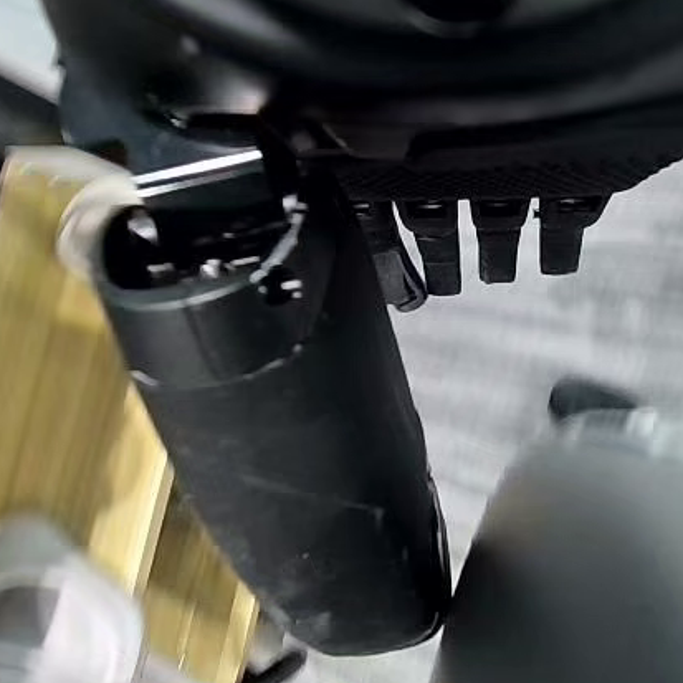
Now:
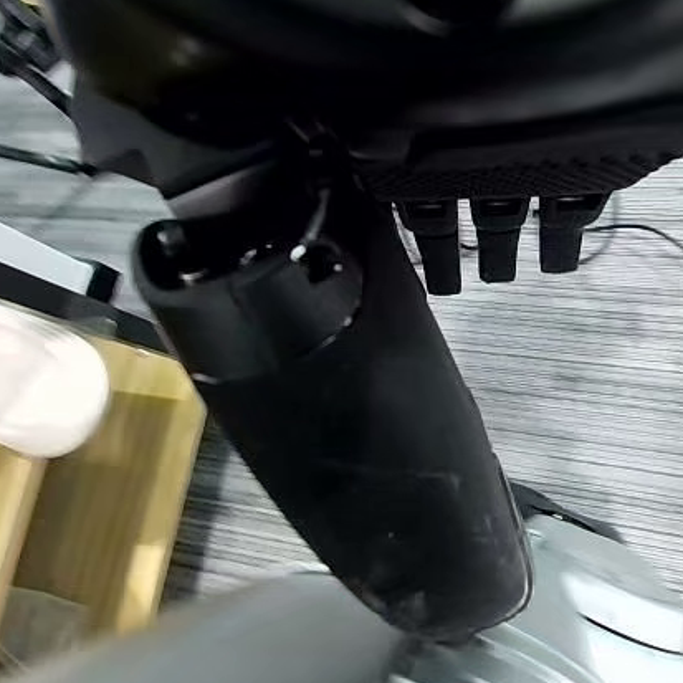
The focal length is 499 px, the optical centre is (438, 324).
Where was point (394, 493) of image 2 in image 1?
on the gripper
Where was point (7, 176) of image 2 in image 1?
hidden
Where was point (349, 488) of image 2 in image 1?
on the gripper
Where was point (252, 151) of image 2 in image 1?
on the gripper
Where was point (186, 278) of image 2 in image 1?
on the gripper
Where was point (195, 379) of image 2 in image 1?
on the gripper
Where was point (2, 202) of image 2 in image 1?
hidden
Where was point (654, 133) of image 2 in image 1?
on the gripper
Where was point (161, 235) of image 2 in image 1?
on the gripper
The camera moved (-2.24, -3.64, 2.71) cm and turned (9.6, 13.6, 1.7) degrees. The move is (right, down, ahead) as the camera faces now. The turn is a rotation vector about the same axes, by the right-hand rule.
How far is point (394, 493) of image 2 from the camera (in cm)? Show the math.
Same point in image 1: it moves with the camera, so can't triangulate
Depth by eye: about 8.0 cm
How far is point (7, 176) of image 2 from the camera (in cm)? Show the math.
Same point in image 1: hidden, so can't triangulate
Depth by eye: about 94.6 cm
